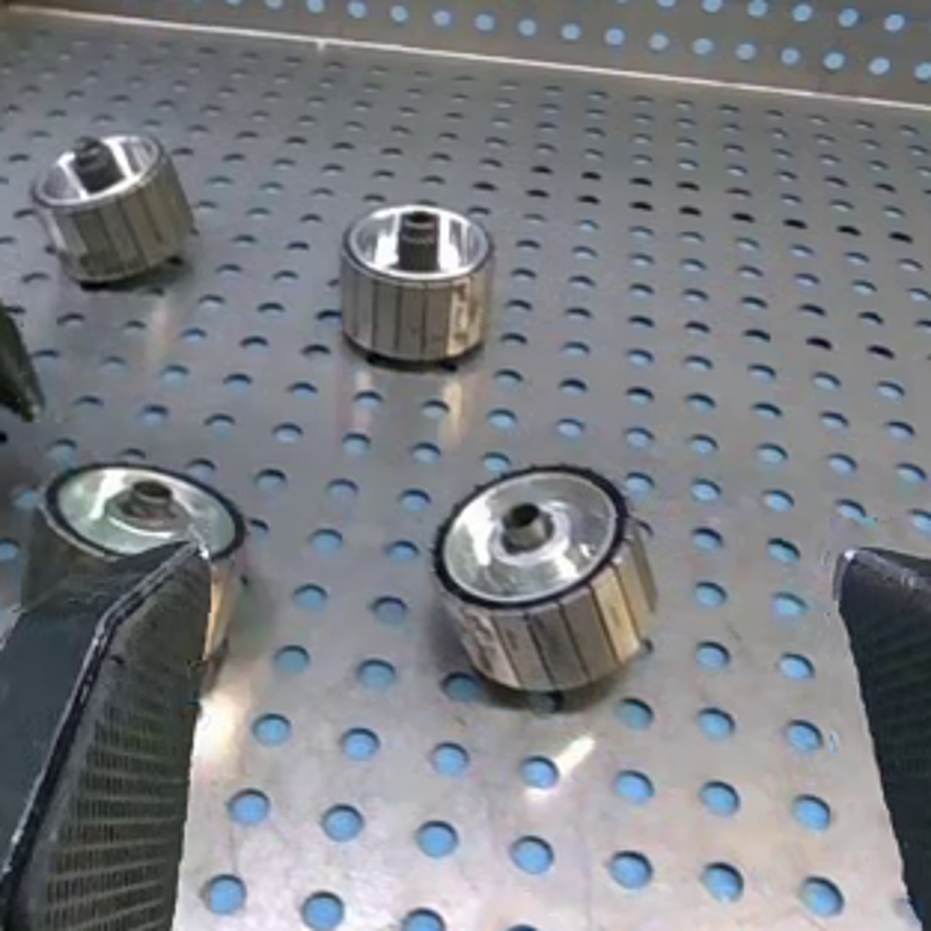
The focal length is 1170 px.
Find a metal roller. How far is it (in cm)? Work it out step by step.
Pixel: (542, 572)
Opposite edges: (507, 476), (588, 684)
Size in the image = √((588 − 507)² + (684 − 476)²) = 223 px
Real size ≈ 4.0 cm
Depth = focal length × real size / size in the image = 1170 × 4.0 / 223 = 21.0 cm
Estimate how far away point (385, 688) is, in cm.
20.7
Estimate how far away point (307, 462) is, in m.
0.251
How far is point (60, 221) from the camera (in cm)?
28.2
